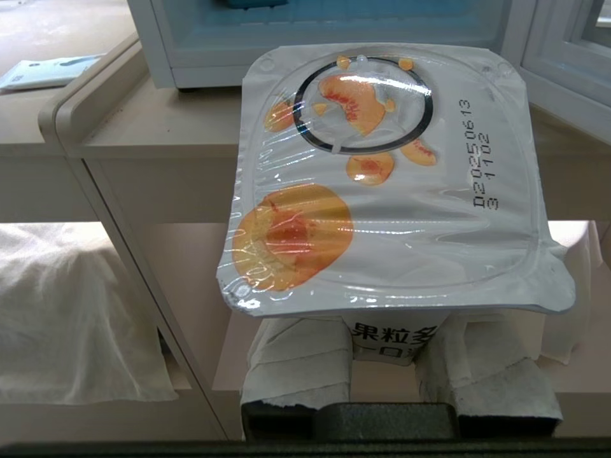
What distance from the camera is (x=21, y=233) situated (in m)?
0.781

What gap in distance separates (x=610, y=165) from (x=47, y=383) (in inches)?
35.91

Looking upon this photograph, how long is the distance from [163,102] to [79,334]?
49.4cm

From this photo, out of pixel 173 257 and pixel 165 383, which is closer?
pixel 173 257

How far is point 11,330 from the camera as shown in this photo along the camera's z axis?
0.770m

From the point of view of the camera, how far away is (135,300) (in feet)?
2.397

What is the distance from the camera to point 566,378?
2.273ft

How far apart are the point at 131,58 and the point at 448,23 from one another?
358 millimetres

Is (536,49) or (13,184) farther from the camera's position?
(13,184)

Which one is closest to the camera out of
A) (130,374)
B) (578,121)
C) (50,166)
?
(578,121)

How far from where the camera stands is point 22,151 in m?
0.411

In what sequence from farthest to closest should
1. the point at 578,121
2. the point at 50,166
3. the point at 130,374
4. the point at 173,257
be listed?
the point at 130,374, the point at 173,257, the point at 50,166, the point at 578,121

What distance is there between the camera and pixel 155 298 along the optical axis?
571 millimetres

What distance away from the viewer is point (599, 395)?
0.676 meters

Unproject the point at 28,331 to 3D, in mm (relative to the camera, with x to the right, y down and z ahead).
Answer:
(-487, 182, 765)

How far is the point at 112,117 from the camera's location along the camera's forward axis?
17.23 inches

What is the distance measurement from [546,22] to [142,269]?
1.646 feet

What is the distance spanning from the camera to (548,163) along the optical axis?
0.367m

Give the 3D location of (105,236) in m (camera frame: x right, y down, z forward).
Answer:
(-0.328, 0.012, 0.709)

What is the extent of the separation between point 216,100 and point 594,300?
2.701ft

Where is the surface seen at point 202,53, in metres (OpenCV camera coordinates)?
(-0.101, -0.174, 0.419)

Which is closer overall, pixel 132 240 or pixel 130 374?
pixel 132 240

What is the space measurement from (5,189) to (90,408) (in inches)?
20.62
